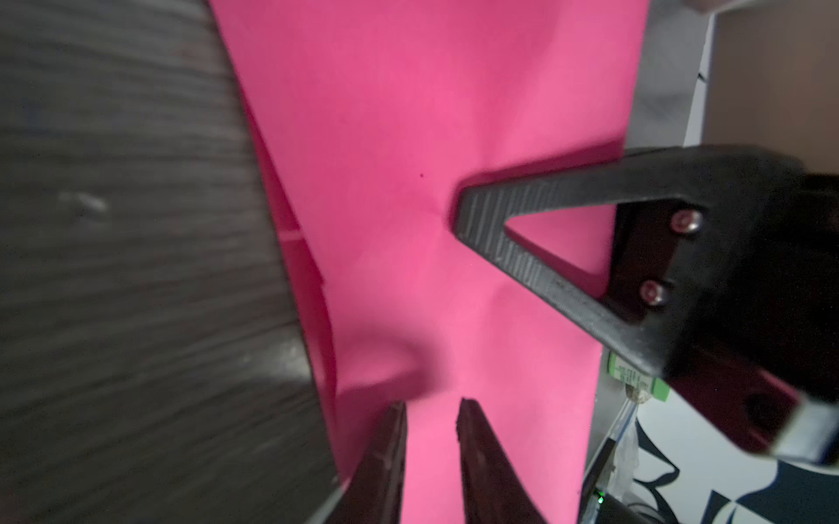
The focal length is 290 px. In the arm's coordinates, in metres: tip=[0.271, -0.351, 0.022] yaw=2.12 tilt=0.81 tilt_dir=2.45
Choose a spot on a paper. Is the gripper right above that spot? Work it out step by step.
Paper: pixel (409, 136)
Where the gripper would land: (422, 414)
Gap right in the image ≈ -0.008 m
Gap up in the image ≈ 0.080 m
Image right, in the arm's axes = (cos(yaw), sin(yaw)) = (cos(2.12), sin(2.12)) = (-0.522, 0.853)
Image up, in the arm's axes = (-sin(yaw), cos(yaw)) = (-0.853, -0.522)
Move = gap right × image right + gap up × image up = -0.008 × (-0.522, 0.853) + 0.080 × (-0.853, -0.522) = (-0.064, -0.049) m
Target = tip + move = (0.271, -0.351) + (-0.064, -0.049) = (0.207, -0.400) m
Length of the move = √((-0.064)² + (-0.049)²) = 0.081 m
Lined up (within 0.02 m)? 0.081 ≥ 0.02, so no
